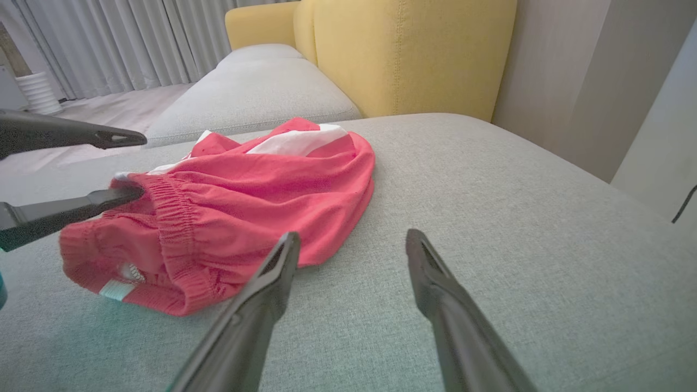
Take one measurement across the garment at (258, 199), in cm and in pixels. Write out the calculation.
Actual size ≈ 26.3 cm
Endpoints: (66, 274), (374, 155)
Apparent size = √((374 − 66)² + (274 − 155)²) = 330 px
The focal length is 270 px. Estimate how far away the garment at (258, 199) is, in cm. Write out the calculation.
Depth = focal length × actual size ÷ apparent size = 270 × 26.3 ÷ 330 = 21.5 cm
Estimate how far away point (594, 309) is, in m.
0.176
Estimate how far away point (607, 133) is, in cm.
58.7
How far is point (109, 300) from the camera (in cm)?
18.7
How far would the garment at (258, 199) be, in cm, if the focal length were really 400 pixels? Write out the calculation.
Depth = focal length × actual size ÷ apparent size = 400 × 26.3 ÷ 330 = 31.9 cm
